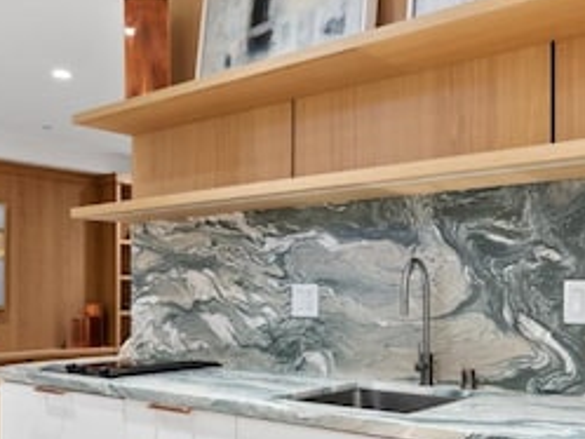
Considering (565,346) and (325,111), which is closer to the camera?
(565,346)

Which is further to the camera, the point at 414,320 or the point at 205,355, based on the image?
the point at 205,355

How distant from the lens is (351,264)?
2.46 meters

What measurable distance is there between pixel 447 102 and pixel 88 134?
16.7ft

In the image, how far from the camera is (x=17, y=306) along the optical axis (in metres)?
6.83

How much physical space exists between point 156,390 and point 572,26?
5.04 ft

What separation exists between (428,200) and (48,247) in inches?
222

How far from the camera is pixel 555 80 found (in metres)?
1.97

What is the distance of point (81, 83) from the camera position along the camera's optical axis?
508 centimetres

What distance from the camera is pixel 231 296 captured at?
2841mm

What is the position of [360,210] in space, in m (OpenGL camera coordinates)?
(0.24, 0.03, -2.46)

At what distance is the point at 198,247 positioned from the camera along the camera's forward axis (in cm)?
299

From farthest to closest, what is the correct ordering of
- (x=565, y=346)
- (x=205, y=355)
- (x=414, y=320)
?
(x=205, y=355), (x=414, y=320), (x=565, y=346)

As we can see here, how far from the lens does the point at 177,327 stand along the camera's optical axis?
3034 millimetres

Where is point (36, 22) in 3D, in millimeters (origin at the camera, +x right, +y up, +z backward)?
(-1326, 1012, -3988)

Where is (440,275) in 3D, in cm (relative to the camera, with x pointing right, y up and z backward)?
(47, -18, -221)

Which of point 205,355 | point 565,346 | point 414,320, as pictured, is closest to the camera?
point 565,346

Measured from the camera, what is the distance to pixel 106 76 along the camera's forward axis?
493 centimetres

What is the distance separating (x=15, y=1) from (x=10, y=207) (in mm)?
3557

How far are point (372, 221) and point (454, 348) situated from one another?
528 mm

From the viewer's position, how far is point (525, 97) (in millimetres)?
2031

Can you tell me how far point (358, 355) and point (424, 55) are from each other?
0.99 metres

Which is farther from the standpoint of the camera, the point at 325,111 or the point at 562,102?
the point at 325,111
